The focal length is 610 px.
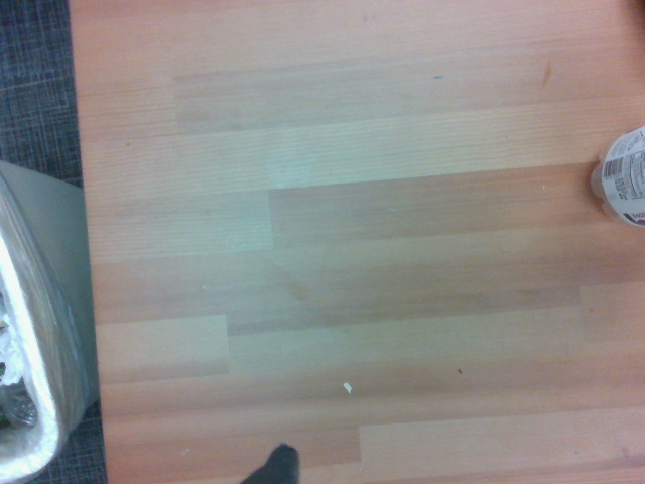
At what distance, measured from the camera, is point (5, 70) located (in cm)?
111.7

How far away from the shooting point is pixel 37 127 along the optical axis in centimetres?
111.4

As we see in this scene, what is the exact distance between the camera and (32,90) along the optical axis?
111.6cm

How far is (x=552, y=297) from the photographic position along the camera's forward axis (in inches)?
17.17

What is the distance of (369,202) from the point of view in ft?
1.441

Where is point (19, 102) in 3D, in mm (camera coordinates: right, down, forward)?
(-549, -242, 1115)

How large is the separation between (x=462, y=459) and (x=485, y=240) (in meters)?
0.156

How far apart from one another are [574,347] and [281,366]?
208 mm

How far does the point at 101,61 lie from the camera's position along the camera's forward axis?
1.453 ft

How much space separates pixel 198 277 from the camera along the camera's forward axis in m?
0.440

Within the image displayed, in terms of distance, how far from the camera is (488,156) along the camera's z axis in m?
0.438

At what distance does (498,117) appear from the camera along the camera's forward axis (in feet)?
1.439

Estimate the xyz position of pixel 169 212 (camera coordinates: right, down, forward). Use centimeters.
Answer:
(-11.1, -1.7, 44.1)

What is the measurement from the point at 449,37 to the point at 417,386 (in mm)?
250

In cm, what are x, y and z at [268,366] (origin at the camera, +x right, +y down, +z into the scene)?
(-3.9, 9.3, 43.8)

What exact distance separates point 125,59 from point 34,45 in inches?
31.76

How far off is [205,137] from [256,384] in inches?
7.13

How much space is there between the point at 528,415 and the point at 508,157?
0.183m
